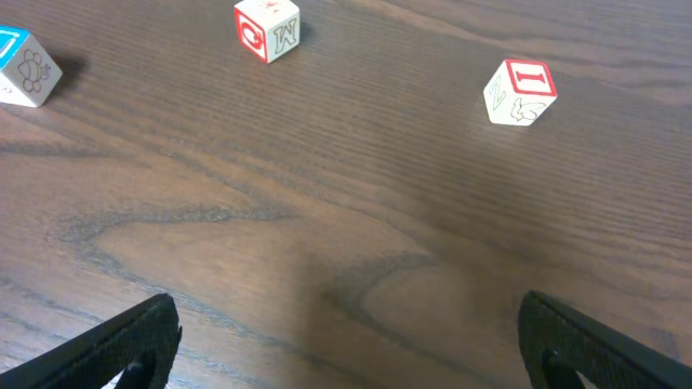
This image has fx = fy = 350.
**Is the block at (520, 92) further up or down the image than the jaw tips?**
Up.

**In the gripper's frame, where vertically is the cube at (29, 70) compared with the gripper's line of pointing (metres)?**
Up by 0.053 m.

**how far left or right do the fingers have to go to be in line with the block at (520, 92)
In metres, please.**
Right by 0.108 m.

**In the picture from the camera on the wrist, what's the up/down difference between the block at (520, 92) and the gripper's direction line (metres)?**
Up by 0.039 m.

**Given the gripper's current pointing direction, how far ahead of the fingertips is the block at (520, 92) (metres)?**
0.148 m.

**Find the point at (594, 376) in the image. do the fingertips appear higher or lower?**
Higher.

